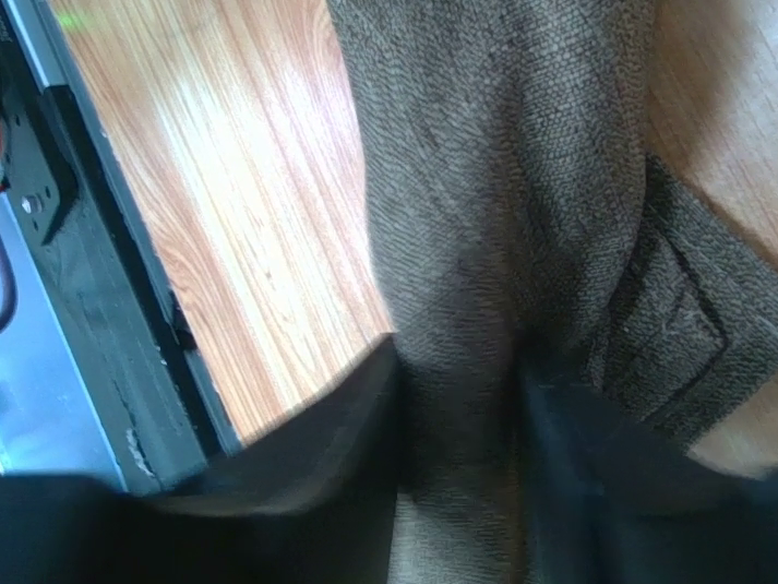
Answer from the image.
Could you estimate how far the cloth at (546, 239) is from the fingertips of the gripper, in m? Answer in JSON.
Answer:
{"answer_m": 0.037}
